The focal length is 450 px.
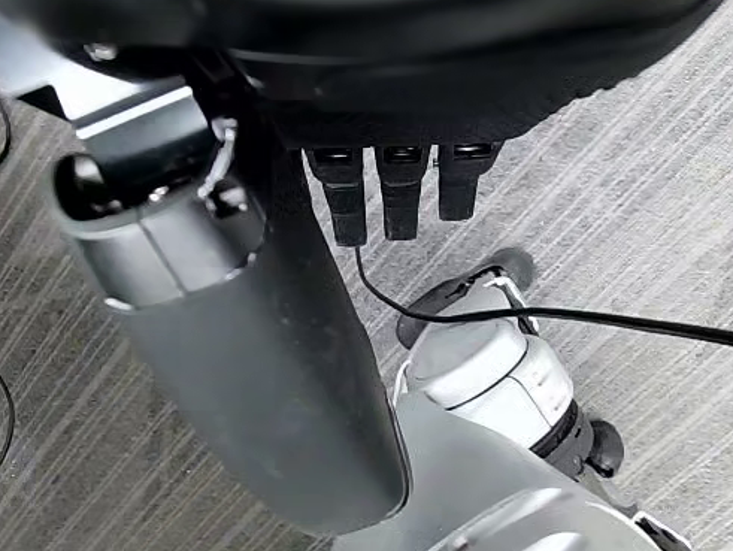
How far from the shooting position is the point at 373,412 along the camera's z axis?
9.1cm

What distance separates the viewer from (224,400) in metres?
0.07

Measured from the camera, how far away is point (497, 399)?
0.905 feet

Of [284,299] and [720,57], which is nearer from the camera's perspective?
[284,299]

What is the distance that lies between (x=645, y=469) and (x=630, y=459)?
0.073 ft

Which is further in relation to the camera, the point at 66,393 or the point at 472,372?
the point at 66,393

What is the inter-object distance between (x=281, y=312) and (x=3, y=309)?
85.3 centimetres

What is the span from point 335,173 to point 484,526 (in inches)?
5.28

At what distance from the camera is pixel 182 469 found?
65.3 cm

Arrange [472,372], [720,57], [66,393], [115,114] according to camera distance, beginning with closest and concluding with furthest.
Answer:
1. [115,114]
2. [472,372]
3. [720,57]
4. [66,393]

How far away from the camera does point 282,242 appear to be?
0.07 m

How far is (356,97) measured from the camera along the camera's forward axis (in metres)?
0.06

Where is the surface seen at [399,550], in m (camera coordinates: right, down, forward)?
(0.013, 0.109, 0.172)

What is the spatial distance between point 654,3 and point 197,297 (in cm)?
6.5

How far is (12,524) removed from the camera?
726 millimetres

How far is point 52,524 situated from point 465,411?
78.3 cm

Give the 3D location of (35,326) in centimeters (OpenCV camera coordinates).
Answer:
(-51.6, 8.0, 69.8)

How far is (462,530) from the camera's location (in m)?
0.16

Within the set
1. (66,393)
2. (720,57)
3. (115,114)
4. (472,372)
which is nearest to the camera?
(115,114)

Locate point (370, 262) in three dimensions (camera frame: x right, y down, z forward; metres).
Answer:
(0.006, -0.018, 0.596)

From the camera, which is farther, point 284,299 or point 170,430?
point 170,430

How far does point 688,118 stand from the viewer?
0.53 m

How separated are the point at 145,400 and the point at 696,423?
2.448ft
